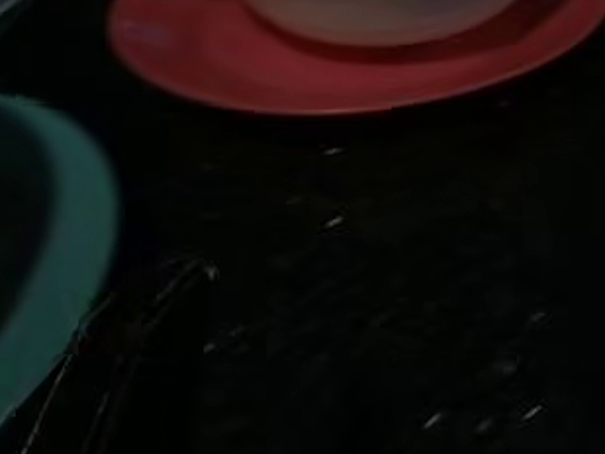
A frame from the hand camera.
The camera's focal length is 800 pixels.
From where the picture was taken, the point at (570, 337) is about 21 cm away.
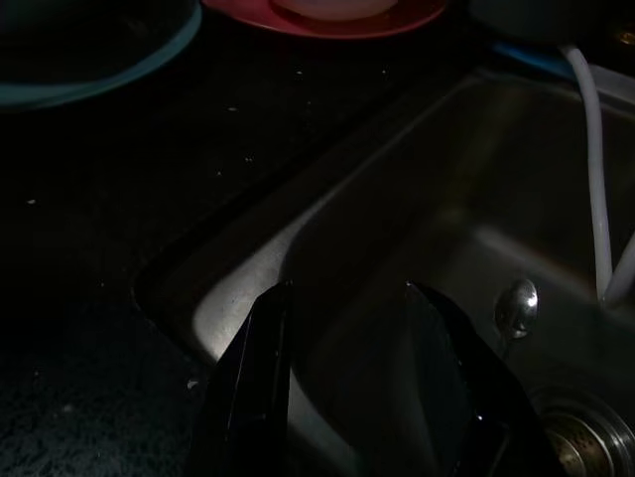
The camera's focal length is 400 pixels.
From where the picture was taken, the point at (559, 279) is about 44 cm away.
